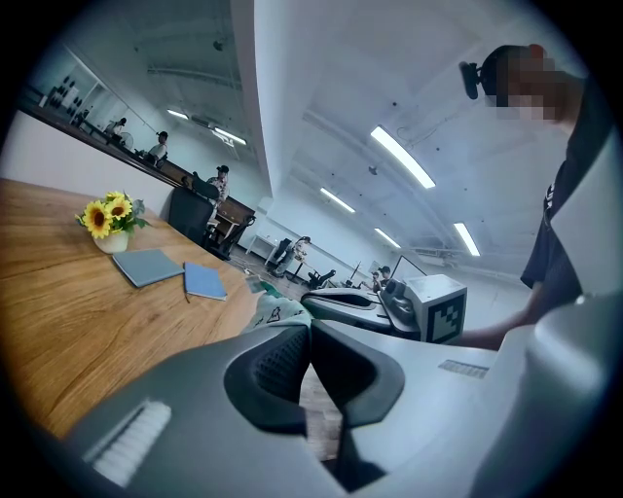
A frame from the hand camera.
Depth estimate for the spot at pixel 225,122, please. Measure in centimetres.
305.5 centimetres
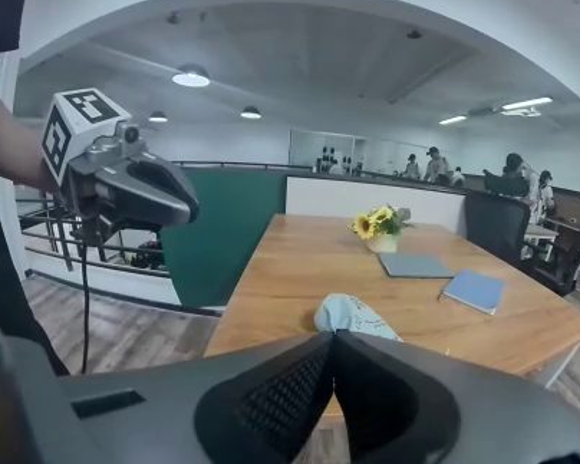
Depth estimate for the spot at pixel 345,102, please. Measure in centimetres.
429.1 centimetres
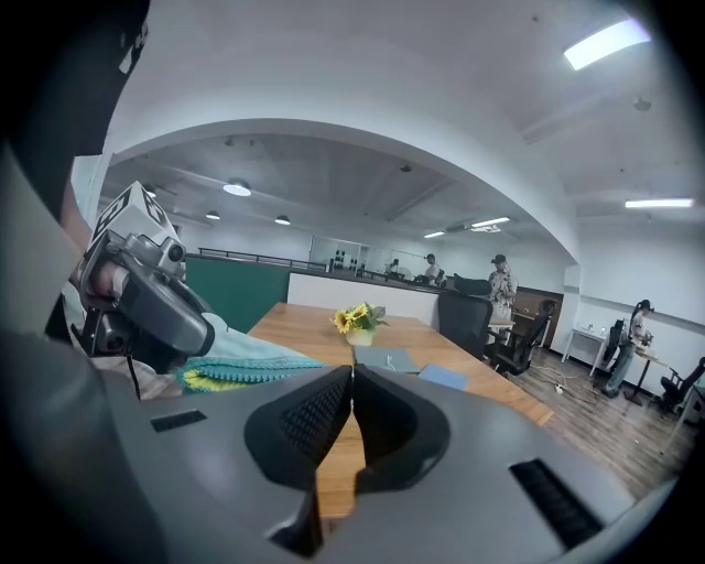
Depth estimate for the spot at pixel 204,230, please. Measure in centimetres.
408.3 centimetres
